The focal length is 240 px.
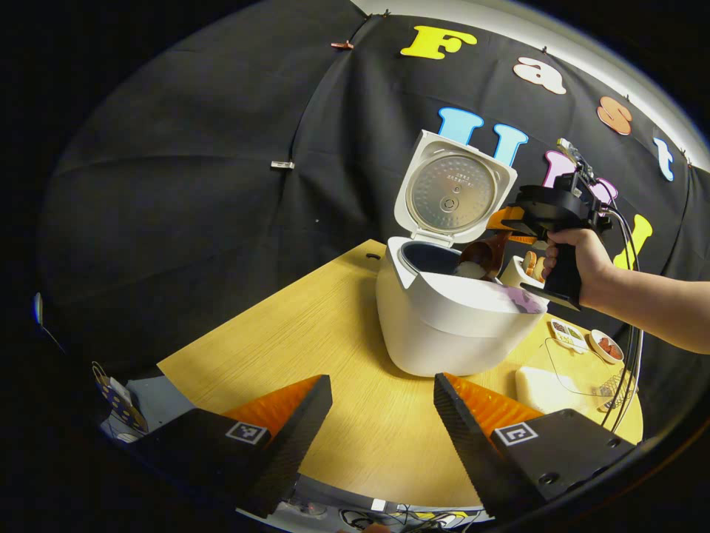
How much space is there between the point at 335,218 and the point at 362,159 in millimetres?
268

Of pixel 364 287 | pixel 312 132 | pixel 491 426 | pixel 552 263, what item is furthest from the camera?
pixel 312 132

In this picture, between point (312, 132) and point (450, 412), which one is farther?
point (312, 132)

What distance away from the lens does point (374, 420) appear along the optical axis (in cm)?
24.8

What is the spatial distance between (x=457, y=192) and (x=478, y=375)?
421mm

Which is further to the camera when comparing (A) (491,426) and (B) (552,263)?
(B) (552,263)

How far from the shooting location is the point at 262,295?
0.983 m

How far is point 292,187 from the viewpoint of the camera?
842 mm

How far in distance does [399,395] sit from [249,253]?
30.54 inches

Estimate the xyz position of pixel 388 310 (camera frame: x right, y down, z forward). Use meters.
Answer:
(0.053, 0.080, 0.370)

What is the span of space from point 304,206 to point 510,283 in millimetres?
762

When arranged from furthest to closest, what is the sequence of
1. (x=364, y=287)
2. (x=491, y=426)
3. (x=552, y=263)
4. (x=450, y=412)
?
(x=364, y=287), (x=552, y=263), (x=450, y=412), (x=491, y=426)

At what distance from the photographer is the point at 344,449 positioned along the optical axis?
19.9cm

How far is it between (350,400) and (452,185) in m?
0.480

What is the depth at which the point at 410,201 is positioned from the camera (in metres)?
0.459

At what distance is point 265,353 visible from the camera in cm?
31.7

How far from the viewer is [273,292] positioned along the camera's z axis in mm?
998

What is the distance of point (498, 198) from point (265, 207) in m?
0.760

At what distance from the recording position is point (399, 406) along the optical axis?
0.908 feet

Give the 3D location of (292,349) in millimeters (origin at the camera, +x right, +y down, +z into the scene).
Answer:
(-100, 144, 340)

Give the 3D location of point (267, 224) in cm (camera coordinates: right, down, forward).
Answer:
(-34.3, -18.4, 86.6)

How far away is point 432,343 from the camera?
278 millimetres

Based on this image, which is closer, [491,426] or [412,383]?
[491,426]
